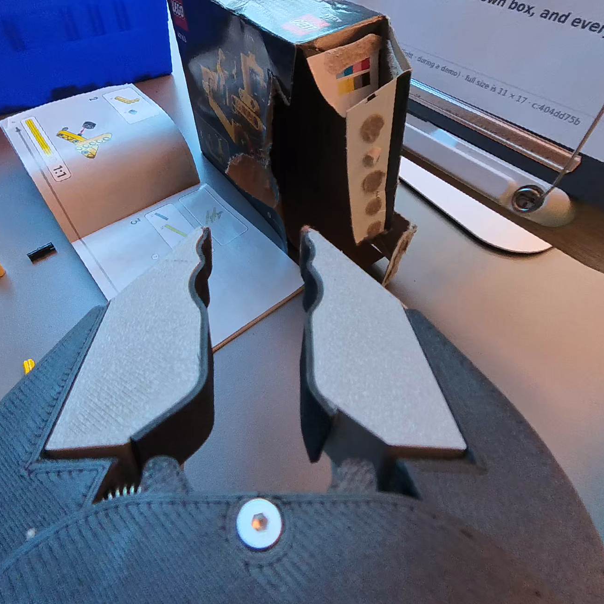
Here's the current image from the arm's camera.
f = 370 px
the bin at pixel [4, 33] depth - 26 centimeters
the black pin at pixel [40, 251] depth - 22 centimeters
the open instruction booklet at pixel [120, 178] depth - 23 centimeters
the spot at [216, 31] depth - 18 centimeters
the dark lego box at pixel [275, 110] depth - 16 centimeters
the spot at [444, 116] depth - 19 centimeters
